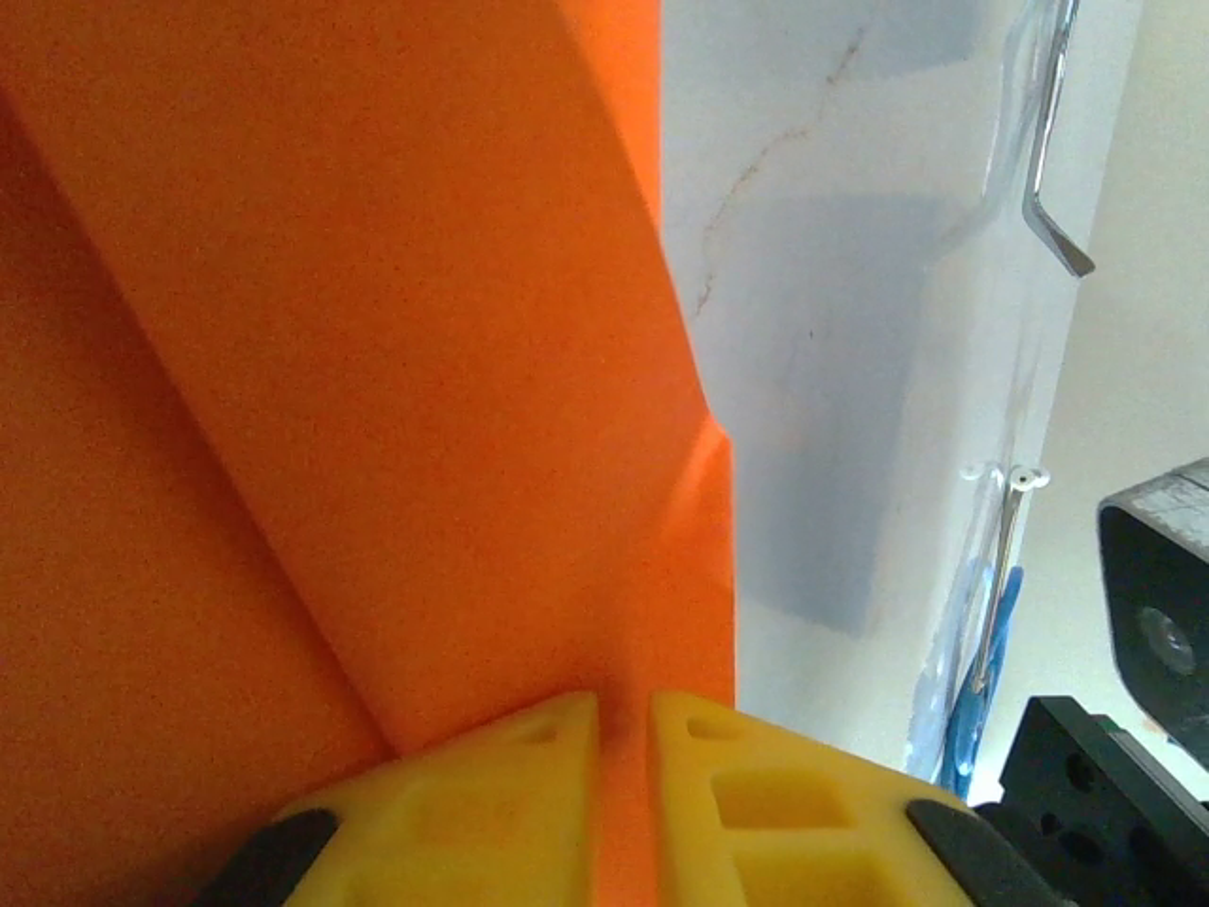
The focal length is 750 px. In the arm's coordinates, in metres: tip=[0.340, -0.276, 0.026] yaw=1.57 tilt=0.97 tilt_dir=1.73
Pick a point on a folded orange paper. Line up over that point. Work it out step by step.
Folded orange paper: at (378, 378)
Where the gripper would land: (609, 725)
Gap right in the picture ≈ -0.025 m
Gap up in the picture ≈ 0.050 m
Picture right, in the arm's axes = (cos(yaw), sin(yaw)) = (cos(1.57), sin(1.57)) = (0.001, 1.000)
Picture up, in the arm's axes = (-sin(yaw), cos(yaw)) = (-1.000, 0.001)
Move = gap right × picture right + gap up × picture up = -0.025 × (0.001, 1.000) + 0.050 × (-1.000, 0.001) = (-0.050, -0.025) m
Target = tip + move = (0.340, -0.276) + (-0.050, -0.025) = (0.290, -0.301) m
Distance to move = √((-0.050)² + (-0.025)²) = 0.056 m
Lined up already (within 0.02 m)? 0.056 ≥ 0.02, so no
